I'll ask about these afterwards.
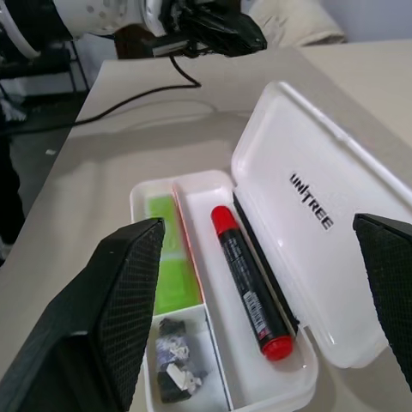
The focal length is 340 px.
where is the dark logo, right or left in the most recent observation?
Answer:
right
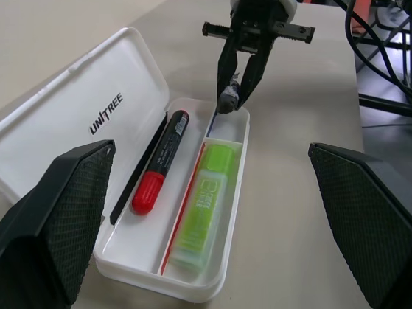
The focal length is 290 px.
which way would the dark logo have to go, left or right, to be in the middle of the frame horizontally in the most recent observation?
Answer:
right
